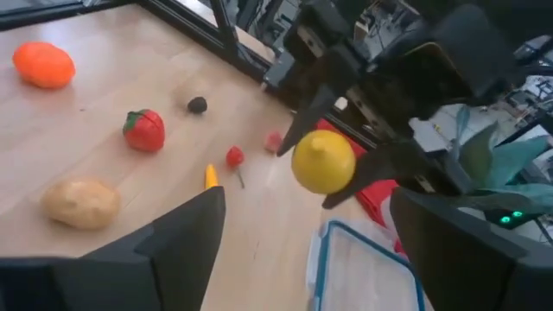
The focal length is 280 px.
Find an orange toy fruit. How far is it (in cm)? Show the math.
Position in the image: (43, 63)
Edges: (34, 84), (53, 45)
Size in pixels = sqrt((53 - 34)**2 + (84 - 45)**2) = 43 px
Physical size ~ 4.8 cm
Distance = focal length * physical size / size in pixels = 280 * 4.8 / 43 = 31.3 cm
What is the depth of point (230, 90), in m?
0.504
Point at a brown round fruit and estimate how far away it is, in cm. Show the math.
Position in the image: (81, 201)
Edges: (72, 225), (90, 178)
Size in pixels = sqrt((90 - 72)**2 + (225 - 178)**2) = 50 px
Physical size ~ 4.0 cm
Distance = focal length * physical size / size in pixels = 280 * 4.0 / 50 = 22.4 cm
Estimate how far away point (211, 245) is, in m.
0.085
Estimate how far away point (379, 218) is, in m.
0.459
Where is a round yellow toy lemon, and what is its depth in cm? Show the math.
Position in the image: (323, 156)
Edges: (324, 130), (324, 193)
Size in pixels = 193 - 130 = 63 px
Physical size ~ 4.3 cm
Distance = focal length * physical size / size in pixels = 280 * 4.3 / 63 = 19.1 cm
